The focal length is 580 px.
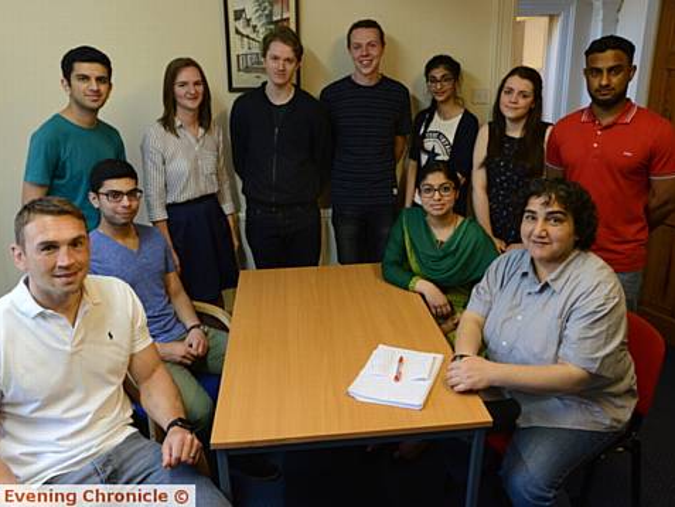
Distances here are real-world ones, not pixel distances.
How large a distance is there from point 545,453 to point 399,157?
6.18 feet

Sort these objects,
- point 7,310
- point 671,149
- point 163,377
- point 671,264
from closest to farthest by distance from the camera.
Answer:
point 7,310 < point 163,377 < point 671,149 < point 671,264

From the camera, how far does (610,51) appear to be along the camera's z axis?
84.4 inches

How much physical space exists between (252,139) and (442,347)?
60.5 inches

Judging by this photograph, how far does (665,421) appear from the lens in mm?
2595

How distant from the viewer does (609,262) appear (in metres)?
2.28

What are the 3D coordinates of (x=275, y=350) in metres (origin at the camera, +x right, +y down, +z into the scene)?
(-0.19, 0.30, 1.82)

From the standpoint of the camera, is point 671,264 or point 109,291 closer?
point 109,291

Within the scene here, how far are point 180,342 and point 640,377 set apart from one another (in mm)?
1630

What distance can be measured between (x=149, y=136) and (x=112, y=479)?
5.32 feet

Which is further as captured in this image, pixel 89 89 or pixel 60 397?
pixel 89 89

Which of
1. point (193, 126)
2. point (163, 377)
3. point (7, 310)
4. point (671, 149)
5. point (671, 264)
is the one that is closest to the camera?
point (7, 310)

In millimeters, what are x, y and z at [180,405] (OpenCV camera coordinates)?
(-464, 450, 1720)

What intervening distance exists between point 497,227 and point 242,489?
4.99 feet

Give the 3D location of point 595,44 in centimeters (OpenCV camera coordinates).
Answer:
(100, -81, 221)

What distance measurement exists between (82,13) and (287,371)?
2.30 m

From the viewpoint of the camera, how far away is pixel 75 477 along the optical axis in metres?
1.51

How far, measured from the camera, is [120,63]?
304 cm

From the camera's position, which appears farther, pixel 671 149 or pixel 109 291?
pixel 671 149

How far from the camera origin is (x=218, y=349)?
2.31 meters

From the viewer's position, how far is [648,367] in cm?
173

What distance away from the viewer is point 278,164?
2.83m

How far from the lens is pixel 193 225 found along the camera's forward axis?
2.81m
